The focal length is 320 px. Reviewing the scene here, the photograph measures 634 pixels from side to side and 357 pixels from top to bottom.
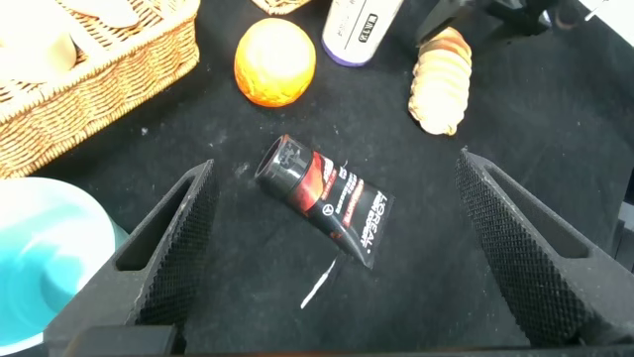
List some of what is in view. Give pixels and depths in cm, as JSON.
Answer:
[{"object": "tube", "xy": [327, 198], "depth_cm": 26.2}]

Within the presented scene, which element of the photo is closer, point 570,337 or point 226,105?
point 570,337

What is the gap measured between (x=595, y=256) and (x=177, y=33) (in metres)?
0.29

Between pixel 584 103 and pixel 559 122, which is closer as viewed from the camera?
pixel 559 122

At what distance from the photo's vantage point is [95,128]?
0.848ft

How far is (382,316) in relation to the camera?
0.27 meters

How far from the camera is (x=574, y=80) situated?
479mm

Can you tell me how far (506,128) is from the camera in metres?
0.40

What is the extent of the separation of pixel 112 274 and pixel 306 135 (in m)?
0.26

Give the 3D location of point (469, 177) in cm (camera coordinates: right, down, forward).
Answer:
(5.4, 0.0, 10.8)

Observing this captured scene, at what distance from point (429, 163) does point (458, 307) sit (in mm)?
146

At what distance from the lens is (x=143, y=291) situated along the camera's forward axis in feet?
0.22

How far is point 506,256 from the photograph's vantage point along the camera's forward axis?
3.51 inches

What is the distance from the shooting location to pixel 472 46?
0.41 m

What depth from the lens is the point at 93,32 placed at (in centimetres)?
28.4

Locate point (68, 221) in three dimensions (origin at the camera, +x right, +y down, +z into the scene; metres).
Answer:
(-0.152, 0.028, 0.200)

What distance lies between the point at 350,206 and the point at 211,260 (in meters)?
0.12

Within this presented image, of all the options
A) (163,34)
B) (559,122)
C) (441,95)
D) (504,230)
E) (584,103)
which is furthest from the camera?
(584,103)
